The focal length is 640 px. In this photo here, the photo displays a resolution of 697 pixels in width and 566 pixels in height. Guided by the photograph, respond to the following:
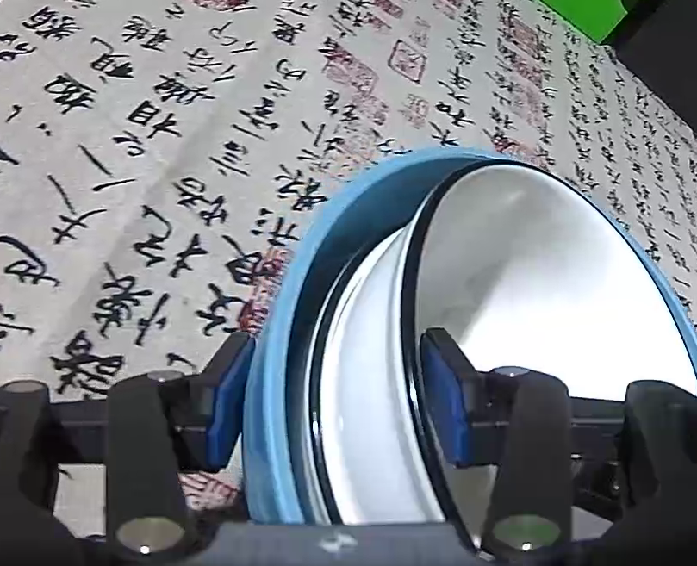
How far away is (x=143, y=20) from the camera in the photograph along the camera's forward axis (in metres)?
0.290

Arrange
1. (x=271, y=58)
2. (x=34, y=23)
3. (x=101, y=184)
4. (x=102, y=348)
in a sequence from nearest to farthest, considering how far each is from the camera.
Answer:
(x=102, y=348) < (x=101, y=184) < (x=34, y=23) < (x=271, y=58)

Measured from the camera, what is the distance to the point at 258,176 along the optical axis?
275 mm

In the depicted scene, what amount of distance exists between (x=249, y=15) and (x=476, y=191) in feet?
0.759

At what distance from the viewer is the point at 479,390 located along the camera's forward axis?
0.112 m

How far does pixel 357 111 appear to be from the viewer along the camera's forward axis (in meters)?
0.338

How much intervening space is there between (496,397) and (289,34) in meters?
0.290

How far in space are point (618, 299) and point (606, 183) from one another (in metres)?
0.299

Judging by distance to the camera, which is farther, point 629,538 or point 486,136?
point 486,136

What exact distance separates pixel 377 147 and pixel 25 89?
0.178 metres

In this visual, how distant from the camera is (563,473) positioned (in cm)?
7.7

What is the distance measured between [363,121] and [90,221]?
16.7 cm

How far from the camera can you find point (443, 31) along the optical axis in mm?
452

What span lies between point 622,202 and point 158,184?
347 millimetres

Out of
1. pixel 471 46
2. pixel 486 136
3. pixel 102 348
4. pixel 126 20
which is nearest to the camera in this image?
pixel 102 348

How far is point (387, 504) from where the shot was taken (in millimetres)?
114

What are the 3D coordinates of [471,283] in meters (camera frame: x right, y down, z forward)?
(0.036, 0.000, 0.186)

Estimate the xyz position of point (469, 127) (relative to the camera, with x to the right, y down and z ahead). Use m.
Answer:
(0.075, -0.095, 0.383)

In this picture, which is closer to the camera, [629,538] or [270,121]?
[629,538]

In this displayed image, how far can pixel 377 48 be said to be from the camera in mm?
382

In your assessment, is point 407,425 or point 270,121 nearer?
point 407,425

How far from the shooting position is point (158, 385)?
103mm

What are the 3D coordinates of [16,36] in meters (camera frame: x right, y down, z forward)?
(-0.147, -0.104, 0.242)
